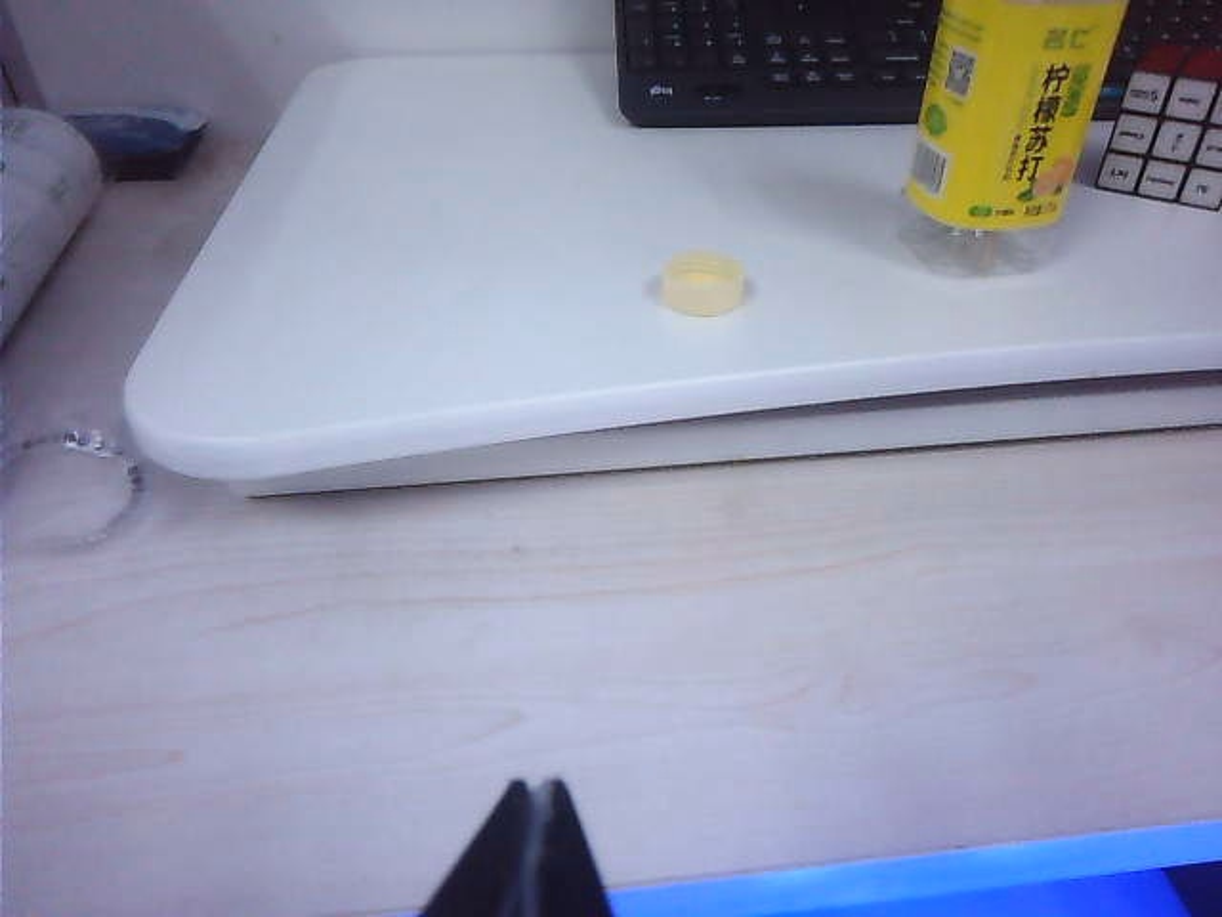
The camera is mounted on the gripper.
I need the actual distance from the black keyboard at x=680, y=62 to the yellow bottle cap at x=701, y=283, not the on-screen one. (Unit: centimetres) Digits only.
26

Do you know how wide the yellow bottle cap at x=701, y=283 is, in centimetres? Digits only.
3

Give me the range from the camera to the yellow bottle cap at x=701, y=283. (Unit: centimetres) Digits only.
35

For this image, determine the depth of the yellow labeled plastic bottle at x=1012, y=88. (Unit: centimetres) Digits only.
32

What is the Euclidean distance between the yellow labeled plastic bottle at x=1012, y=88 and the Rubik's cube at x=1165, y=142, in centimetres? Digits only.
15

